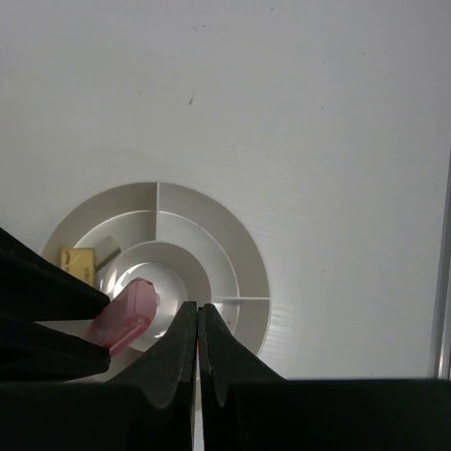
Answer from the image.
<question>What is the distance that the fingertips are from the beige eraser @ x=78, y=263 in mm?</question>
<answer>Roughly 144 mm</answer>
